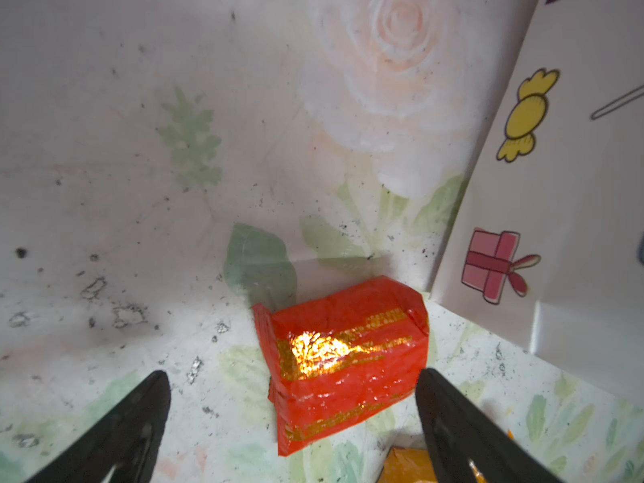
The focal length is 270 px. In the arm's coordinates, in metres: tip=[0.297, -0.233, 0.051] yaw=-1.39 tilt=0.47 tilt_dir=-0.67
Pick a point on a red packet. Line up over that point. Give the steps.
Red packet: at (346, 344)
Going straight down, the gripper lands at: (277, 359)
Offset right in the picture ≈ 0.029 m
Offset up in the picture ≈ 0.002 m
Picture right, in the arm's axes = (cos(yaw), sin(yaw)) = (cos(-1.39), sin(-1.39)) = (0.180, -0.984)
Picture up, in the arm's axes = (-sin(yaw), cos(yaw)) = (0.984, 0.180)
Move = offset right · picture right + offset up · picture up = 0.029 · (0.180, -0.984) + 0.002 · (0.984, 0.180) = (0.007, -0.028) m
Goal = tip + move = (0.297, -0.233) + (0.007, -0.028) = (0.304, -0.261) m
Distance to move = √(0.007² + (-0.028)²) = 0.029 m
Already lined up (within 0.02 m)? 0.029 ≥ 0.02, so no
